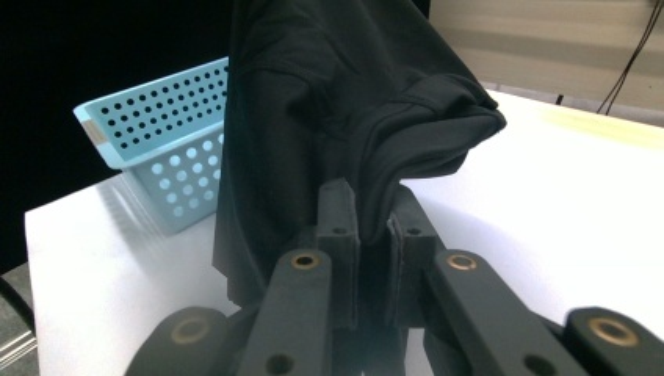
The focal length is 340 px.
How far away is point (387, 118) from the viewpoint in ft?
0.388

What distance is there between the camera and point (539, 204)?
0.961ft

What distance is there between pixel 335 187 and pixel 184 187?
0.744 feet

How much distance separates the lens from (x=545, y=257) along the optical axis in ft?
0.818

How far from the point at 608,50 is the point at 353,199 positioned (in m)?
1.512

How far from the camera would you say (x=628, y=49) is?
3.702ft

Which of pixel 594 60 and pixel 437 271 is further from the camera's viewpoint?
pixel 594 60

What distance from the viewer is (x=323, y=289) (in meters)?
0.063

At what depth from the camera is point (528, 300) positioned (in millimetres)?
225

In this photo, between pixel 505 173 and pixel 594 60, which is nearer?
pixel 505 173

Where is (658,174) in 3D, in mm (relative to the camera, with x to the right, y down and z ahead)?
(295, -12, 305)

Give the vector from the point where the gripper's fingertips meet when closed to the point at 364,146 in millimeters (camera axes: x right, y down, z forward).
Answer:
(2, -20, 3)

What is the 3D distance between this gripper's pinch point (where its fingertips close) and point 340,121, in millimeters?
48

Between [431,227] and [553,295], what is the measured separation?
20.1cm

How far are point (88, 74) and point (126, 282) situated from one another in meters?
0.747

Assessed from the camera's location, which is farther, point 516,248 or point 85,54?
point 85,54

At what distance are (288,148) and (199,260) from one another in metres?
0.196

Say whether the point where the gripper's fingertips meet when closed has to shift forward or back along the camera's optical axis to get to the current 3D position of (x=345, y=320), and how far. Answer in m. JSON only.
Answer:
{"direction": "back", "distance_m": 0.031}

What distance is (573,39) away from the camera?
4.024 feet

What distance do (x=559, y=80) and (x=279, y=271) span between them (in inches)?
62.92

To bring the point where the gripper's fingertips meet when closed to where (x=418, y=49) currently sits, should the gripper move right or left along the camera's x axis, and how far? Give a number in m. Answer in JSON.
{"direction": "right", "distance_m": 0.034}

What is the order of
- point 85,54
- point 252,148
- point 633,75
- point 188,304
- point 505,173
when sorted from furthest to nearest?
point 633,75 → point 85,54 → point 505,173 → point 188,304 → point 252,148

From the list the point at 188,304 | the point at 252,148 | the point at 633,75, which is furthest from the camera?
the point at 633,75

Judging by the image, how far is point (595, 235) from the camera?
0.260 m

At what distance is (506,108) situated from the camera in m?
0.467

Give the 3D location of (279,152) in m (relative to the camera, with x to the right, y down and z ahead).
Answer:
(-0.020, -0.013, 0.131)

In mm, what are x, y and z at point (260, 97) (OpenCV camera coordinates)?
(-30, -38, 144)
